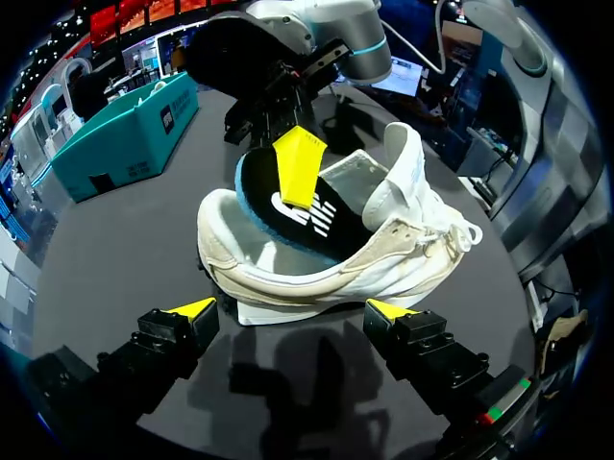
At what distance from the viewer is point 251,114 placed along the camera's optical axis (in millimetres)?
140

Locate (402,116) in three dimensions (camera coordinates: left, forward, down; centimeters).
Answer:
(-149.2, 254.9, -174.9)

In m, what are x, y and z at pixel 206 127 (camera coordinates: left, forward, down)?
(0.242, 0.403, -0.250)

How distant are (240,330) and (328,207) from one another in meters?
0.139

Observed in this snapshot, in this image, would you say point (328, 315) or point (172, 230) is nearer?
point (328, 315)

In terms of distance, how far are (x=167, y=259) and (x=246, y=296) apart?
0.146 m

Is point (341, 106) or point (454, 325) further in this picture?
point (341, 106)

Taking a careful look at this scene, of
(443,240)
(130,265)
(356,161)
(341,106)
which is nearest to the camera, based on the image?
(356,161)

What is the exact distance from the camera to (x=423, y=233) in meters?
0.122

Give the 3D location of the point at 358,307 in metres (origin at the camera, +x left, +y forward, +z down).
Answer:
(-0.053, 0.190, 0.078)

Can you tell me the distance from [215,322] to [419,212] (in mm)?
143

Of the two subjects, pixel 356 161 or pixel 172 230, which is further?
pixel 172 230

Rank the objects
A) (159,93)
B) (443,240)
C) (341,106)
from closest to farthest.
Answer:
1. (443,240)
2. (159,93)
3. (341,106)

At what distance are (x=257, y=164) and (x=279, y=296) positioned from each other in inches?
3.13

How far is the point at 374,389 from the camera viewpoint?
139mm

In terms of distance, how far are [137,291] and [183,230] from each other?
0.335ft

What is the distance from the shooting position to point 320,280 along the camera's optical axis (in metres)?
0.118

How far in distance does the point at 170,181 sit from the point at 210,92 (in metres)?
0.591

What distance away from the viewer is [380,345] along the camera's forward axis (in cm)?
8.3

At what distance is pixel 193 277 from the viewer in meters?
0.195

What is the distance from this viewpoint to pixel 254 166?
0.095 m

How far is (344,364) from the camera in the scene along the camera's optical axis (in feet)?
0.512

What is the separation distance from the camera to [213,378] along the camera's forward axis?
0.135 m
